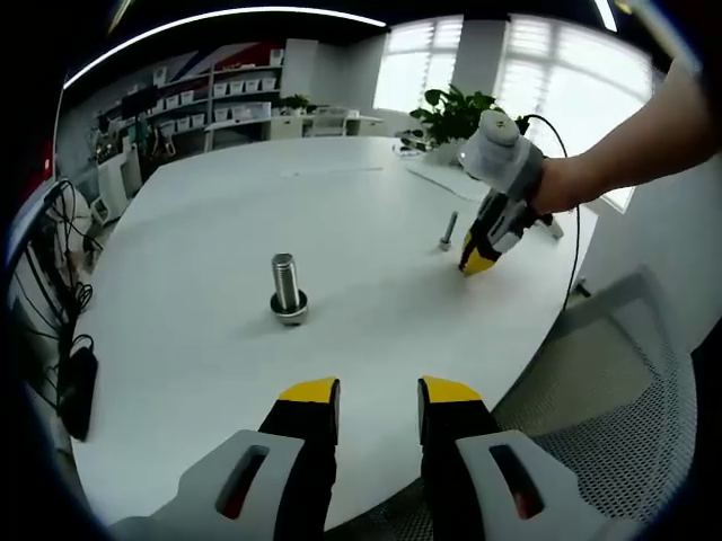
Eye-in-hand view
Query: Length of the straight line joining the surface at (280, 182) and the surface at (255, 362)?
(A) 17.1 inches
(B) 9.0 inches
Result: A
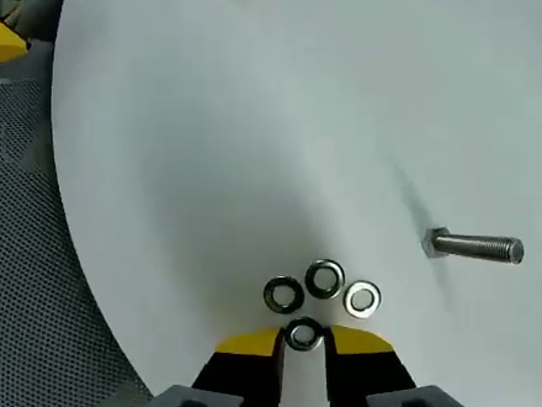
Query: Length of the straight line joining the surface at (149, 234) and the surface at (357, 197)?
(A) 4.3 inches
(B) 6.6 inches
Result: A
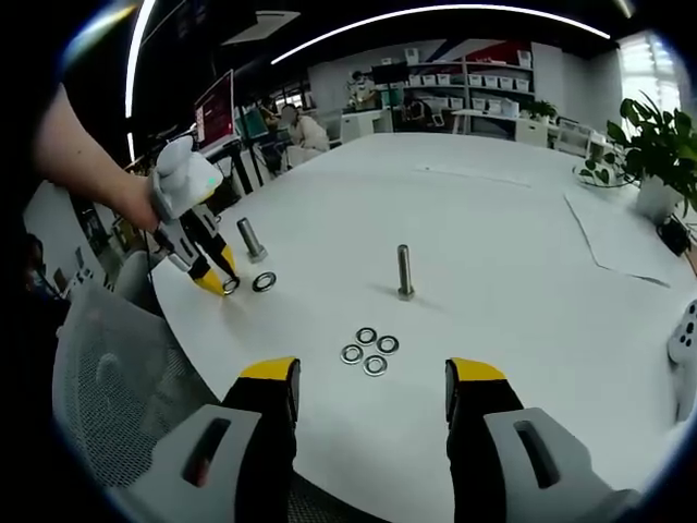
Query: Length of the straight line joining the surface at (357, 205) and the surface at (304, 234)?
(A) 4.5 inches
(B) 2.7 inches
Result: A
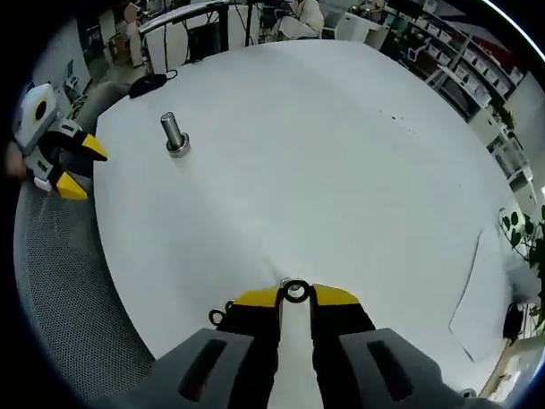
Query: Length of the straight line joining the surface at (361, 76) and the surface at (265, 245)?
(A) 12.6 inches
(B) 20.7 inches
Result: B
